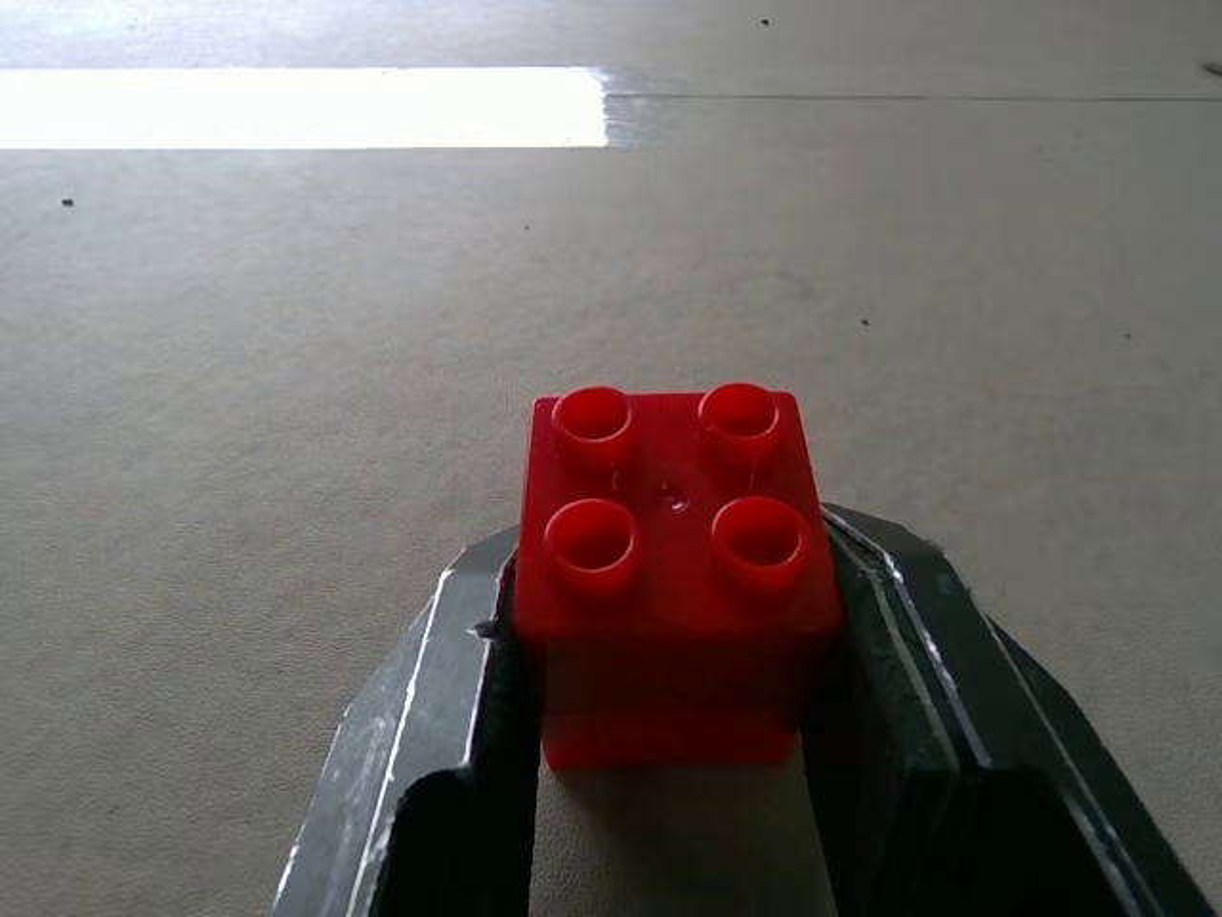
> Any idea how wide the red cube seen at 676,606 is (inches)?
1.2 in or so.
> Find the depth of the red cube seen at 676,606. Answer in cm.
The red cube seen at 676,606 sits about 7.0 cm away.
